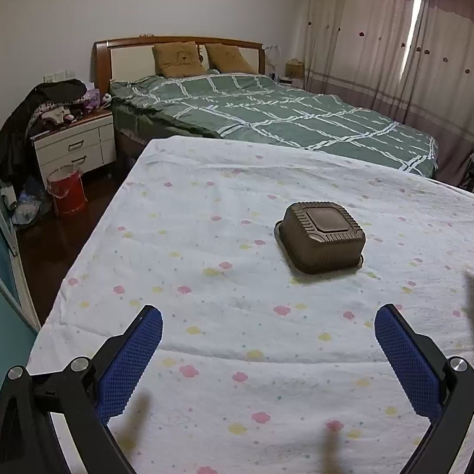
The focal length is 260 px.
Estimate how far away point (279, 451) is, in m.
0.103
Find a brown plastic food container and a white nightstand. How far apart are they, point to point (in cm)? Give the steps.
Brown plastic food container: pixel (320, 241), depth: about 19.6 cm
White nightstand: pixel (73, 147), depth: about 126.7 cm
Offset in the image plane: about 137.2 cm
Depth offset = 126.7 - 19.6 = 107.1 cm
Straight-line distance = sqrt(offset in the image plane^2 + depth offset^2) = sqrt(137.2^2 + 107.1^2) = 174.1 cm
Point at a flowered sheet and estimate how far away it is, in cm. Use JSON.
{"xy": [224, 297], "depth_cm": 17.9}
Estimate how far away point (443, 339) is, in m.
0.167
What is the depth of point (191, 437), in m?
0.103
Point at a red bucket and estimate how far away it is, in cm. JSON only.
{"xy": [67, 191], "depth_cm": 118.9}
